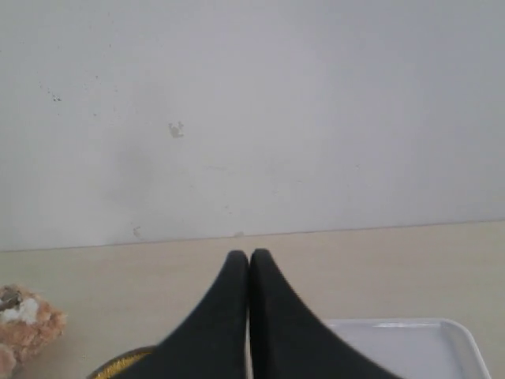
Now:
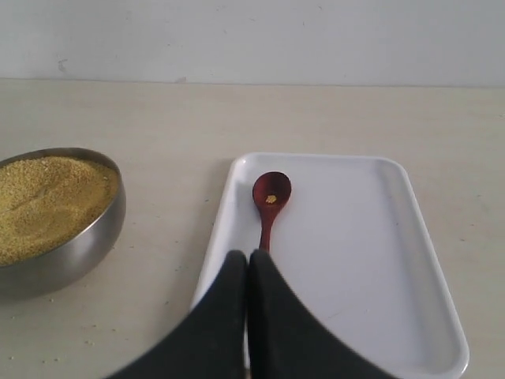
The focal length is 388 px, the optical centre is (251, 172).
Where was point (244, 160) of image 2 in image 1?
hidden
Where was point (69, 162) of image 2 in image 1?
hidden
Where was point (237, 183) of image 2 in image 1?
hidden
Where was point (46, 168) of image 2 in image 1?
hidden
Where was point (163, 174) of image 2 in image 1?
hidden
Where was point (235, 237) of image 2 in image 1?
out of view
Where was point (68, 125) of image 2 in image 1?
[144, 297]
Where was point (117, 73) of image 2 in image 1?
[182, 233]
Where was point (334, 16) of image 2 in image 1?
[372, 171]
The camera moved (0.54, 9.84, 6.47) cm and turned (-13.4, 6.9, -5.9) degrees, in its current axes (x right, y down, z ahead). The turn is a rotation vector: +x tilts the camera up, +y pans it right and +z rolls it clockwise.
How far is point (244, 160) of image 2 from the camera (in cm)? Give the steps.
In image 1: hidden, so can't triangulate
Estimated depth ≈ 47.0 cm
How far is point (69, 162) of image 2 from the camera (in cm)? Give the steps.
In image 1: hidden, so can't triangulate
Estimated depth ≈ 37.7 cm
